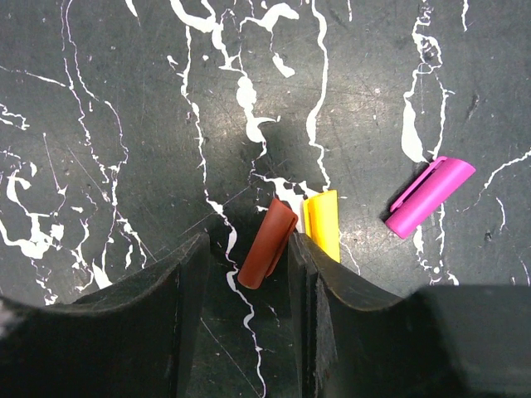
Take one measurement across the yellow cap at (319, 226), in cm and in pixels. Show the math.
True size ≈ 1.4 cm
Endpoints: (305, 227), (338, 225)
Apparent size = sqrt((338 - 305)^2 + (227 - 225)^2) = 33 px
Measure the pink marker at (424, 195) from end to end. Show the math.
True size ≈ 4.0 cm
Endpoints: (391, 229), (460, 160)
Apparent size = sqrt((460 - 391)^2 + (229 - 160)^2) = 98 px
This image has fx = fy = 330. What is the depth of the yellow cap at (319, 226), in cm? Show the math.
Distance from the camera = focal length * true size / apparent size = 330 * 1.4 / 33 = 14.0 cm
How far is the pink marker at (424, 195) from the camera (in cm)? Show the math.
Distance from the camera = focal length * true size / apparent size = 330 * 4.0 / 98 = 13.5 cm
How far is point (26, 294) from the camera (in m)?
0.159
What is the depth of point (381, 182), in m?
0.147
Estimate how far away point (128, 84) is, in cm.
14.1
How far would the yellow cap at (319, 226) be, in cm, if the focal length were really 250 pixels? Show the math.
Distance from the camera = focal length * true size / apparent size = 250 * 1.4 / 33 = 10.6 cm
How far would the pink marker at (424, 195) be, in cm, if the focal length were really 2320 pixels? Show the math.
Distance from the camera = focal length * true size / apparent size = 2320 * 4.0 / 98 = 94.7 cm
